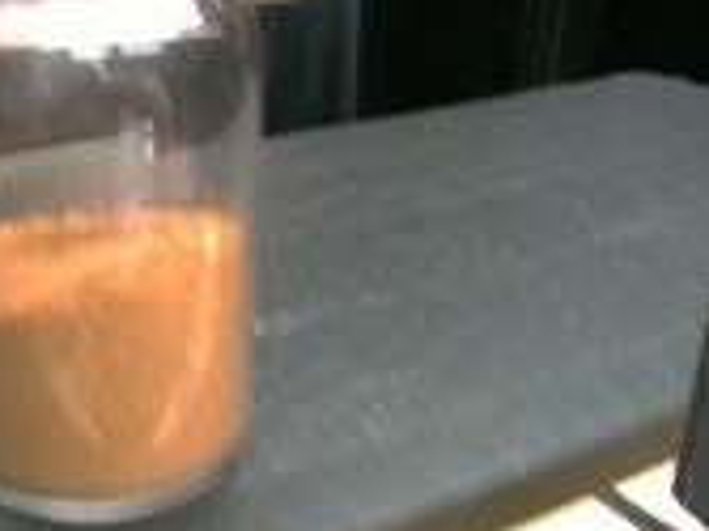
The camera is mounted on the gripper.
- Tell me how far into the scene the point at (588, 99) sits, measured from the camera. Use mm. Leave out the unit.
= 448
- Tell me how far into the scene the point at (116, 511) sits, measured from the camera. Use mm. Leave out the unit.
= 151
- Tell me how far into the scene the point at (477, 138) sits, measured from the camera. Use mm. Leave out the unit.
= 383
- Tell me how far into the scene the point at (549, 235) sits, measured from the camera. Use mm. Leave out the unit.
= 288
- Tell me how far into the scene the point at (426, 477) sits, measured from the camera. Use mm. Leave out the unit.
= 170
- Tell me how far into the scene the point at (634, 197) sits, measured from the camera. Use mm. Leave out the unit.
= 324
